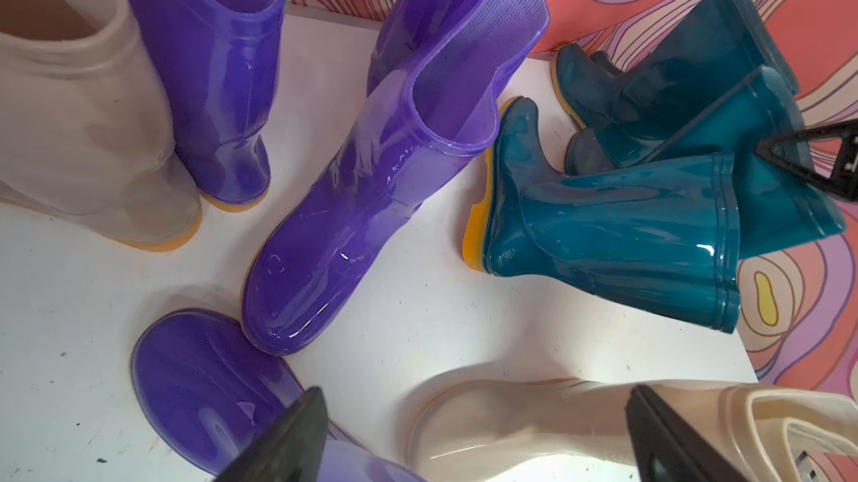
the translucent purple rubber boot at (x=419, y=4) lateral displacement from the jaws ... Left by 1.9 inches
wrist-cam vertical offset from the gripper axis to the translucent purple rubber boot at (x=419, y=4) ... Up by 3.7 inches
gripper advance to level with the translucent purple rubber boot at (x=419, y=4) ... 10.9 inches
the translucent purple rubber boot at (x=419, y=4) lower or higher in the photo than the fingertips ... Higher
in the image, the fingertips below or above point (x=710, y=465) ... Above
